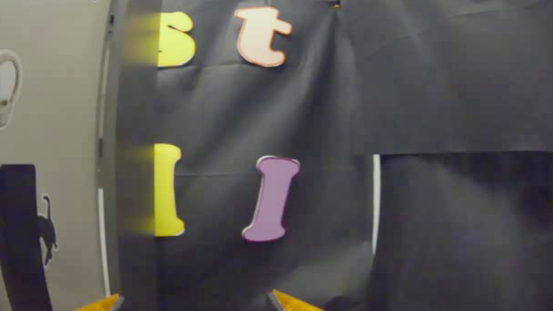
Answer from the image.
### Which is at a greater distance from the camera, pixel (106, 193) or pixel (332, 279)? Tell me briefly.
The farther one is pixel (332, 279).

### what depth is pixel (183, 143) at
In metres, please. Tell me briefly.
I'd estimate 0.822 m.

### I want to know how far pixel (34, 67) is from the camera. In metres, please. Tell me briefly.
Pixel (34, 67) sits about 0.142 m away.

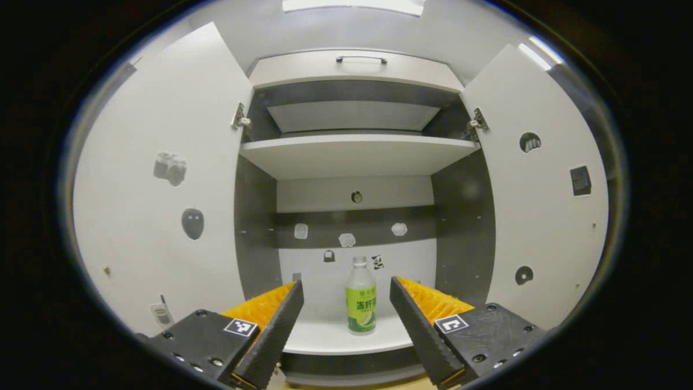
### Which is at a greater distance from the camera, pixel (388, 198) or pixel (452, 112)? Tell me briefly.
The farther one is pixel (388, 198).

### what depth is pixel (407, 215) at
In metres, please. Tell me briefly.
I'd estimate 0.544 m.

### I want to know how far pixel (448, 220) is from the camera. In metres, please. Tell me briefly.
Pixel (448, 220) sits about 0.464 m away.

